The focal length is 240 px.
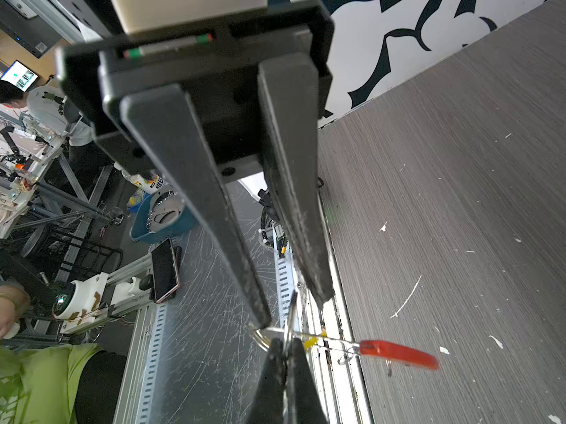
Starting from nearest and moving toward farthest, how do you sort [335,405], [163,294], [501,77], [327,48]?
1. [327,48]
2. [335,405]
3. [501,77]
4. [163,294]

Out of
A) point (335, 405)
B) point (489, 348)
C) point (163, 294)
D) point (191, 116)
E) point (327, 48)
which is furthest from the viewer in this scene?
point (163, 294)

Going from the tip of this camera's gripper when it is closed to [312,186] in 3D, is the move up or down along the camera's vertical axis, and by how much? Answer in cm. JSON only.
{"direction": "up", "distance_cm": 6.0}

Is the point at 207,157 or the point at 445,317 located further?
the point at 445,317

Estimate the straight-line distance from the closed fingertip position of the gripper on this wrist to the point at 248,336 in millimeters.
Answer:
419

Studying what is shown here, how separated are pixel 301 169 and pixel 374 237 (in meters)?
0.39

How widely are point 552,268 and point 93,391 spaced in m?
1.02

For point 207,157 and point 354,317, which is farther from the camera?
point 354,317

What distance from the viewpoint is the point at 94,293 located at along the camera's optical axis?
75.0cm

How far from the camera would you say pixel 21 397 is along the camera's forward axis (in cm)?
61.1

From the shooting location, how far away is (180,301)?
0.60 metres

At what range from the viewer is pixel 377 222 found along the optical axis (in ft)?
1.46

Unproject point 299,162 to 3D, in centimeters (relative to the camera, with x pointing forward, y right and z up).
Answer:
(8.3, 0.6, 1.6)

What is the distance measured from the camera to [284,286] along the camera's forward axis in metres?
0.48

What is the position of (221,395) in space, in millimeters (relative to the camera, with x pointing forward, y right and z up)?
(440, -114, -321)

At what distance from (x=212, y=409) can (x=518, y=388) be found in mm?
460

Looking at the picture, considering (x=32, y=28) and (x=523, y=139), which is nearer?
(x=523, y=139)

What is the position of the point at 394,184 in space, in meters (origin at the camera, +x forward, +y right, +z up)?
(0.461, 0.216, 0.050)

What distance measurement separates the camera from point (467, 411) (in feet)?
0.92

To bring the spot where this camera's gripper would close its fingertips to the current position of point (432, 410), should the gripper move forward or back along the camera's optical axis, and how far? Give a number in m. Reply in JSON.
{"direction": "forward", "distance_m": 0.203}

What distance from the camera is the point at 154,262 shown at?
681mm

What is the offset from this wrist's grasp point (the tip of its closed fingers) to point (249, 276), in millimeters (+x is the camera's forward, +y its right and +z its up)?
(-16, -11, 32)

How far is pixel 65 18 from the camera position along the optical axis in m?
0.46

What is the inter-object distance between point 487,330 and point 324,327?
223 millimetres

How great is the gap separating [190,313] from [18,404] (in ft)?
1.67

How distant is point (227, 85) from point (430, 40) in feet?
2.30

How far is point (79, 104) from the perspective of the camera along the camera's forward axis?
8.4cm
